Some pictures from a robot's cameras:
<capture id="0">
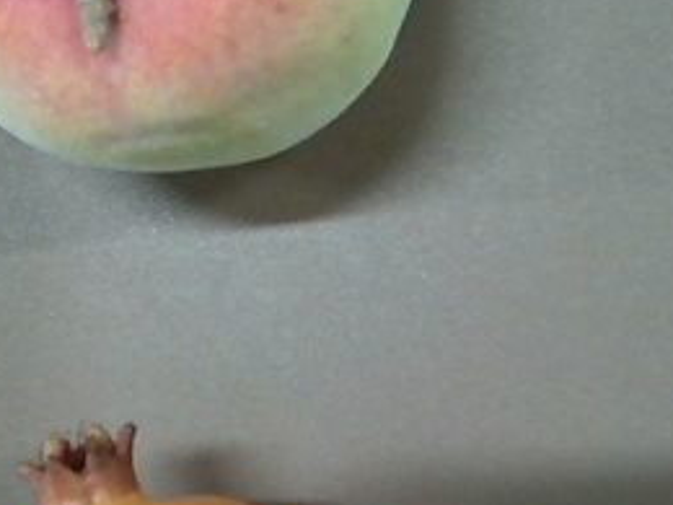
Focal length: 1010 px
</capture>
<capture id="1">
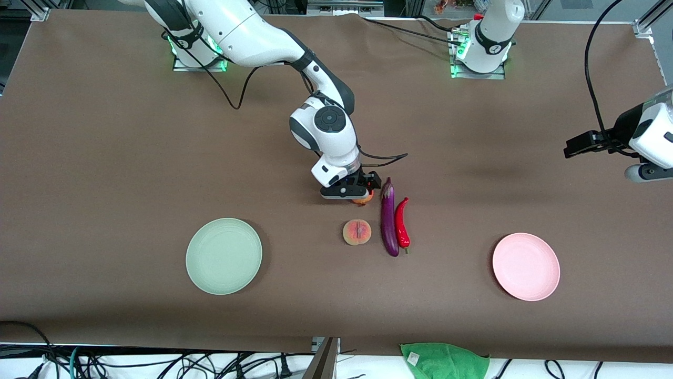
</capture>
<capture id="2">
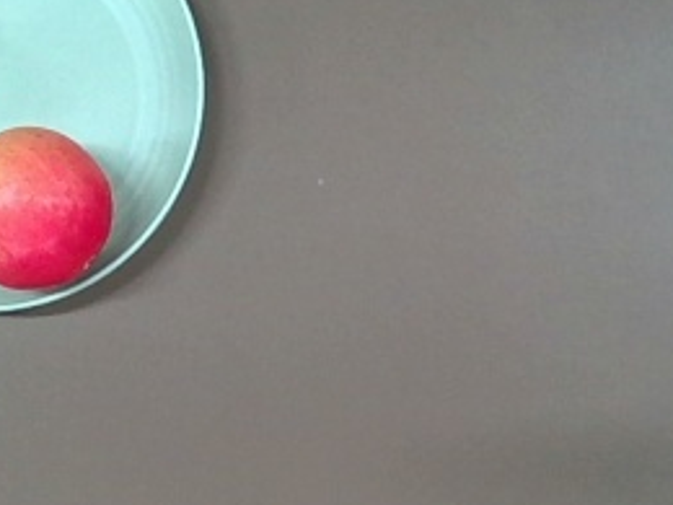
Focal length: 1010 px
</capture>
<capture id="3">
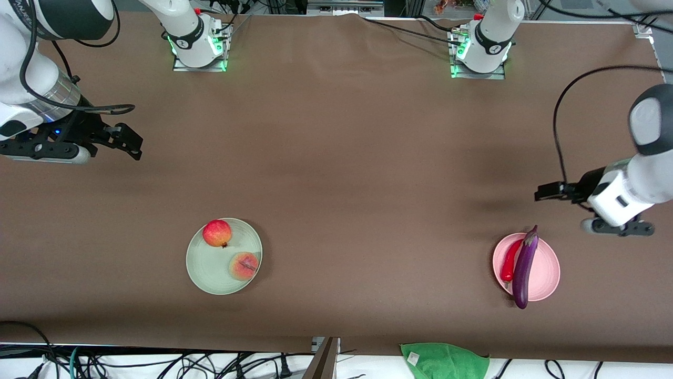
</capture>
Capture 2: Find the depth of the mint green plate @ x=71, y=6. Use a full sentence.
The estimated depth of the mint green plate @ x=71, y=6 from the camera is 530 millimetres.
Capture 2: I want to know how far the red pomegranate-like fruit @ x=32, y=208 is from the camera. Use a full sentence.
The red pomegranate-like fruit @ x=32, y=208 appears at a camera distance of 463 millimetres.
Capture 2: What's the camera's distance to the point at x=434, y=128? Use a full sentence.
Looking through the camera, the point at x=434, y=128 is about 549 millimetres away.
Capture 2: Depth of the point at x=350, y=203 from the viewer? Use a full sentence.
The camera is separated from the point at x=350, y=203 by 545 millimetres.
